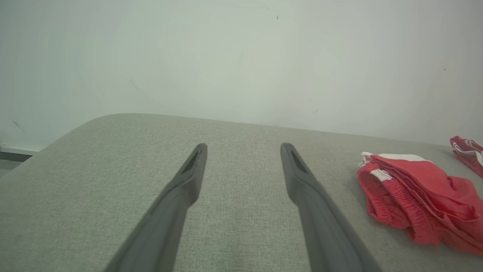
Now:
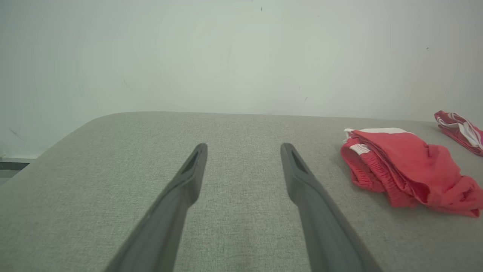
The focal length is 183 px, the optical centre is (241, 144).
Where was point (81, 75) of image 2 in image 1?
[88, 71]
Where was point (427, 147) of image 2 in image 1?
[449, 179]
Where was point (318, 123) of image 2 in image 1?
[329, 141]
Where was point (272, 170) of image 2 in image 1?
[281, 193]
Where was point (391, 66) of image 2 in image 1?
[407, 85]
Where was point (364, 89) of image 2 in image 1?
[377, 106]
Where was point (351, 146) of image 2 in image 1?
[372, 172]
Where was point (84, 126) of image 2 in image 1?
[84, 126]
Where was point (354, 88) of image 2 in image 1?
[366, 104]
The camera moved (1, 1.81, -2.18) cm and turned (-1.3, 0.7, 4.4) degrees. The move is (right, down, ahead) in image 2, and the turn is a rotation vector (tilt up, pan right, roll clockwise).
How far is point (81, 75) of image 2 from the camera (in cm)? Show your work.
Same point in image 1: (88, 71)
Lens distortion: too large to triangulate
Depth by eye ≈ 53.9 cm
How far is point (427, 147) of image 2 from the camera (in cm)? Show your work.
Same point in image 1: (449, 179)
Lens distortion: too large to triangulate
Depth by eye ≈ 26.5 cm
